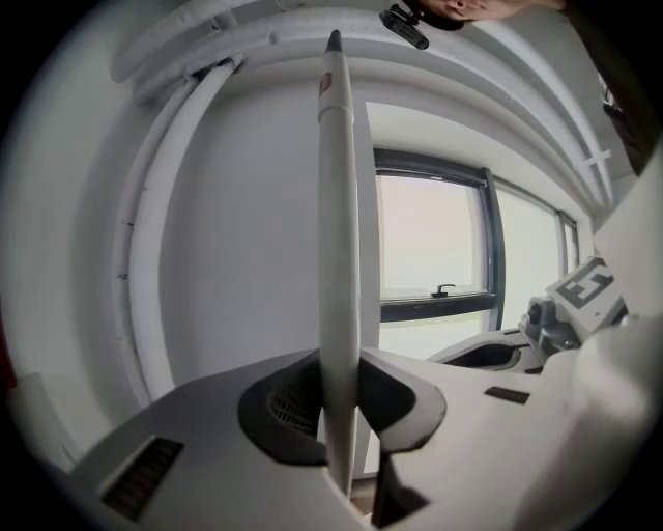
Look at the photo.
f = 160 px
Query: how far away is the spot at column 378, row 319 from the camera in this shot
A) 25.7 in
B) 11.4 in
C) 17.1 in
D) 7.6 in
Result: C
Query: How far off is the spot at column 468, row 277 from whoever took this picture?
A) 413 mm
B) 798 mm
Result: B
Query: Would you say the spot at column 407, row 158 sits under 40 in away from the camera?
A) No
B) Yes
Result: B
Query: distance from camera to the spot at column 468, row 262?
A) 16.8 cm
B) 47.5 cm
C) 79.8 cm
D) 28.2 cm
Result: C
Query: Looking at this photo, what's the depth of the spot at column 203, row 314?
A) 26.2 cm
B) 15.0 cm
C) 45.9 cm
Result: C
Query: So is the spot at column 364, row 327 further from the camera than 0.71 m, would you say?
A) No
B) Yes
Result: A
